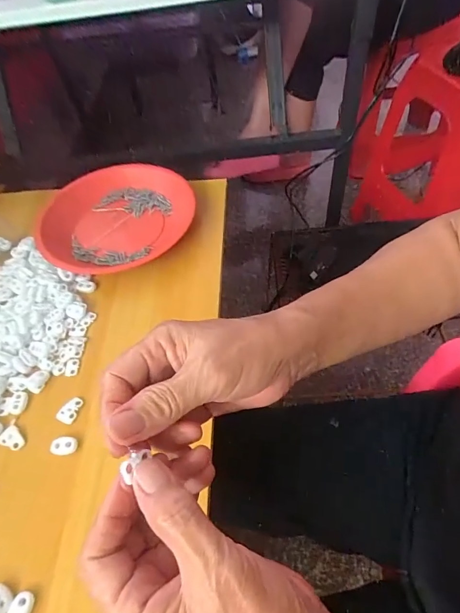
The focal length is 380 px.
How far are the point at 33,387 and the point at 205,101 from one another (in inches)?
58.56

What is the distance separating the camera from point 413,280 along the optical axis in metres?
0.32

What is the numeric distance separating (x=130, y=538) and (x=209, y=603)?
0.06 metres

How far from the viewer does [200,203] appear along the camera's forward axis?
528 millimetres

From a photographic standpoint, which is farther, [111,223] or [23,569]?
[111,223]

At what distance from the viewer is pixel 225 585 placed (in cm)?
15.1

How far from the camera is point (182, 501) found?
17.5 centimetres

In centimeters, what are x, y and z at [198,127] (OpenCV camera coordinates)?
(-11.8, -67.3, 151.0)

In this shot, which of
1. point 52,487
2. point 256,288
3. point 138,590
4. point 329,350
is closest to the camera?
point 138,590

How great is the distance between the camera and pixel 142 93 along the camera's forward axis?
4.460ft

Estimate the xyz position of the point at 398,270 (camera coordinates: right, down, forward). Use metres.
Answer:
(0.143, -0.029, 0.319)

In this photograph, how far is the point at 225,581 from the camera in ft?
0.50

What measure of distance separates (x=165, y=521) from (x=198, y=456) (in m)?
0.04

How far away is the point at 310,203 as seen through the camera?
4.213ft

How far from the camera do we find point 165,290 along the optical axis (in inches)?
17.46

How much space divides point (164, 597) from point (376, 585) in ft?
0.97

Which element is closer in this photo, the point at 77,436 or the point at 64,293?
the point at 77,436

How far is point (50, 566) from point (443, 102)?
1106 millimetres

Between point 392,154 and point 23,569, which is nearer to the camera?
point 23,569

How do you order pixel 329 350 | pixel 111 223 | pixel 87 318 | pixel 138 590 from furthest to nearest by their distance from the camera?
pixel 111 223 → pixel 87 318 → pixel 329 350 → pixel 138 590

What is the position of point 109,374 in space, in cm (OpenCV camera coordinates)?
(-6.8, 3.9, 21.4)

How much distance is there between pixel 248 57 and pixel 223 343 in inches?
79.43

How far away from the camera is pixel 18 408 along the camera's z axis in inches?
14.21
